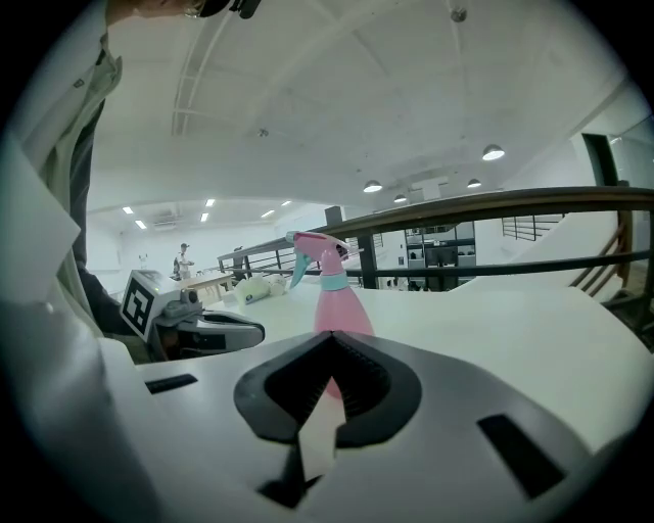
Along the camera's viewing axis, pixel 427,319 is 11 inches out.
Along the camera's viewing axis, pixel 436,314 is 11 inches out.
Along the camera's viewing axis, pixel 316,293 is 24 inches out.
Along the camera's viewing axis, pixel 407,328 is 11 inches out.
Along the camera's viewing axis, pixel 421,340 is 9 inches out.
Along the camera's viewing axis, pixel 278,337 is 13 inches out.
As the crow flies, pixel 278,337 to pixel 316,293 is 12 inches.
